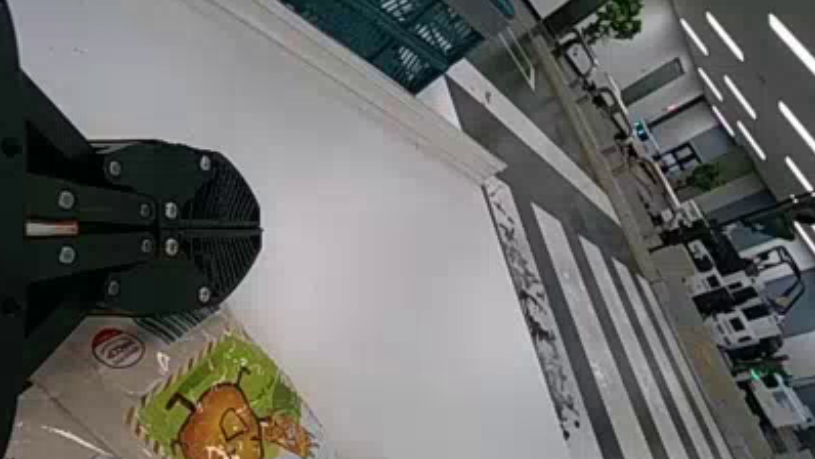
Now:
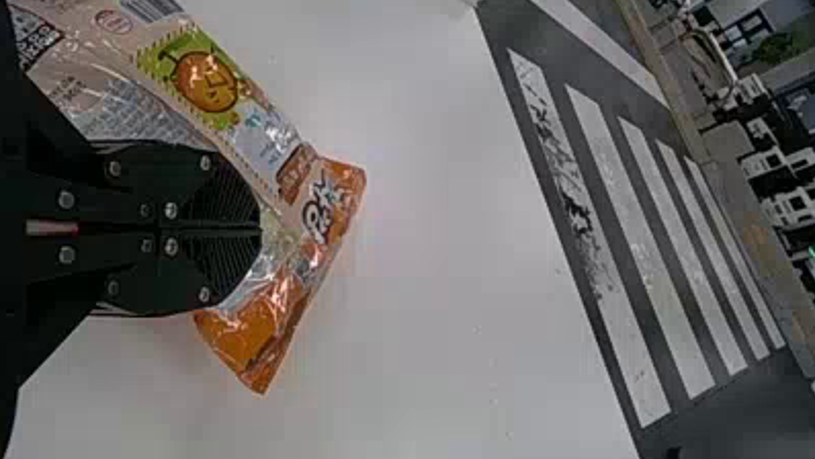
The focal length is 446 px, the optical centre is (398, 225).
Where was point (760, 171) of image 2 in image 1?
[702, 290]
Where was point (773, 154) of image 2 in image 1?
[712, 275]
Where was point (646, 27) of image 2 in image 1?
[598, 150]
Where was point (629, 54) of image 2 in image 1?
[585, 173]
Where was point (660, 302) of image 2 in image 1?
[625, 436]
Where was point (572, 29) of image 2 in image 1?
[536, 149]
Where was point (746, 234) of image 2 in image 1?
[695, 354]
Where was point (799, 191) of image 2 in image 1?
[737, 312]
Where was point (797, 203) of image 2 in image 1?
[737, 324]
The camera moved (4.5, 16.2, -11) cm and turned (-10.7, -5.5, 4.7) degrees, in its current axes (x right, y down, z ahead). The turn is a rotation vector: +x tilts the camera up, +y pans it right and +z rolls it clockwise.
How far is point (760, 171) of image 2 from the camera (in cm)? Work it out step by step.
Match in image 1: (702, 290)
Lens distortion: small
With the camera's turn undone = (702, 290) rotated by (10.7, 5.5, -4.7) degrees = (769, 179)
Shift in x = 769 - 760 = 9 px, too small to triangulate
Depth by eye ≈ 726.1 cm
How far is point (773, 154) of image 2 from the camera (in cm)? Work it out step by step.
Match in image 1: (712, 275)
Lens distortion: small
With the camera's turn undone = (712, 275) rotated by (10.7, 5.5, -4.7) degrees = (781, 162)
Shift in x = 781 - 773 = 8 px, too small to triangulate
Depth by eye ≈ 715.2 cm
